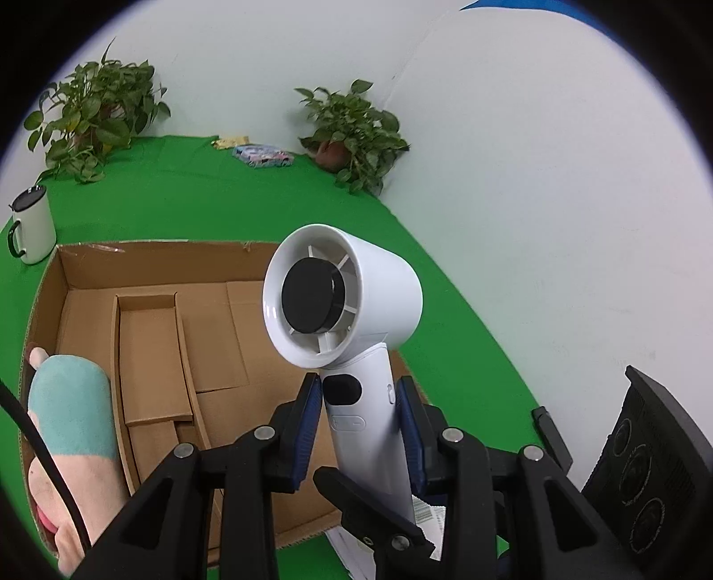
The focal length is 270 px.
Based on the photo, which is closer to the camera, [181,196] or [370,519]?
[370,519]

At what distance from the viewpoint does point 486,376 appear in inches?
20.37

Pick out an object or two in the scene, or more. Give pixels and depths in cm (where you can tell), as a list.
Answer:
- green cloth (201, 196): 48.6 cm
- open cardboard box (187, 339)
- white mug (31, 232)
- small colourful packet (263, 156): 70.8 cm
- white handheld fan (343, 304): 10.4 cm
- smaller cardboard insert (152, 357): 20.2 cm

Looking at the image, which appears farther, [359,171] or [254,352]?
[359,171]

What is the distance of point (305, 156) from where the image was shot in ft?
3.175

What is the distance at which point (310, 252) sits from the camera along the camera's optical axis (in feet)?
0.378

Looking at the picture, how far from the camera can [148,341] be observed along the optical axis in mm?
209

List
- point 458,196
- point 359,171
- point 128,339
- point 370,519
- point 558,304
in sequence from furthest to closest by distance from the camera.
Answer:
1. point 359,171
2. point 458,196
3. point 558,304
4. point 128,339
5. point 370,519

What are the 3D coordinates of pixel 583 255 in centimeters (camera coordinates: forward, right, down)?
(45.2, 49.7, -11.9)

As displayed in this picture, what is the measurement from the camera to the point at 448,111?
0.679m

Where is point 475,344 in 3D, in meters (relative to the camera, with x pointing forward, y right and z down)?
(0.579, 0.260, 0.080)

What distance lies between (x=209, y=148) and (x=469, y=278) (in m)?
0.902

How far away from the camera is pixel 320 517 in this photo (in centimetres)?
21.5

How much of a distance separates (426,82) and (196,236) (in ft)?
3.047

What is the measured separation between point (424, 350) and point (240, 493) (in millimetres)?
454

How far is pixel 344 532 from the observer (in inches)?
7.83

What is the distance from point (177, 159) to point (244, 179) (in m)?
0.233

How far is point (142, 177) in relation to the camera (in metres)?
0.439
